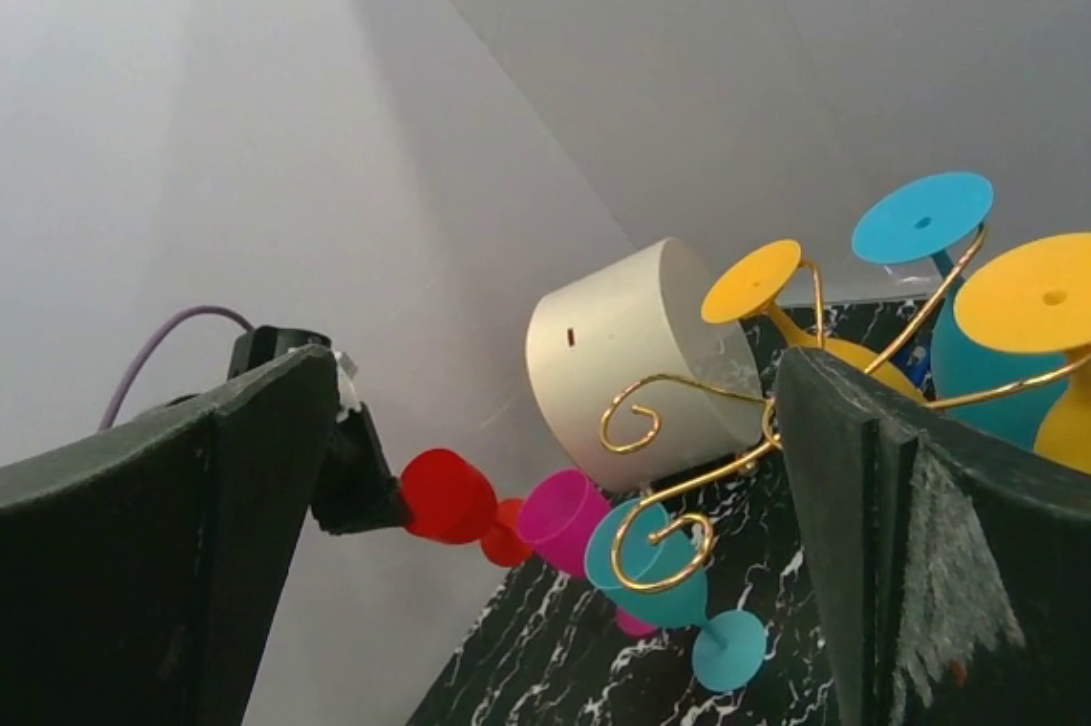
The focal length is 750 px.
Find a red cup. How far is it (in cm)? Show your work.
Pixel: (448, 491)
Endpoints: (448, 449), (448, 543)
Size in the image = 543 - 449 = 94 px
Real size: about 8.5 cm
Distance = focal length * real size / size in the image = 750 * 8.5 / 94 = 67.8 cm
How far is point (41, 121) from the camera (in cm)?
70.3
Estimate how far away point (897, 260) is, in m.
0.374
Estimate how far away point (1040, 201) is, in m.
0.738
